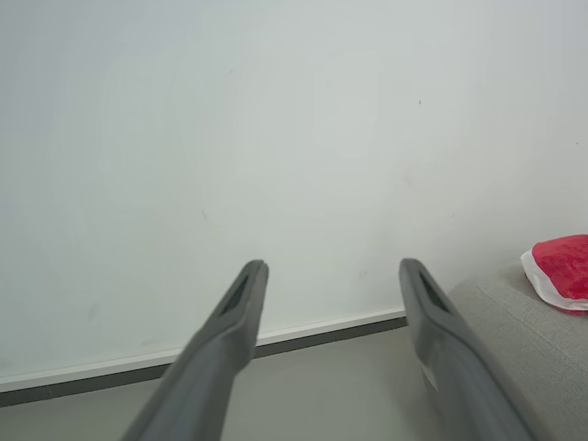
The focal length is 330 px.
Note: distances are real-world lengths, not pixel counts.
Question: From pixel (462, 152), how far is pixel (275, 439)? No need to be exact.
Answer: Around 72 cm

Question: which is nearer, pixel (164, 169) or pixel (462, 152)
Answer: Pixel (164, 169)

Question: distance from camera to pixel (275, 439)? No need to be exact.
Answer: Around 60 cm

Question: How far from the camera would you say pixel (403, 144) is? No need to be exact.
Answer: Around 66 cm

Question: Along the viewing direction, how far away is pixel (120, 235)? No need to be exact.
Answer: Around 57 cm

Question: For pixel (359, 376) and pixel (242, 440), which is farther from the camera?
Answer: Pixel (359, 376)

Question: Distance of pixel (359, 376) relative to pixel (403, 144)? No need to be exact.
Answer: Around 54 cm

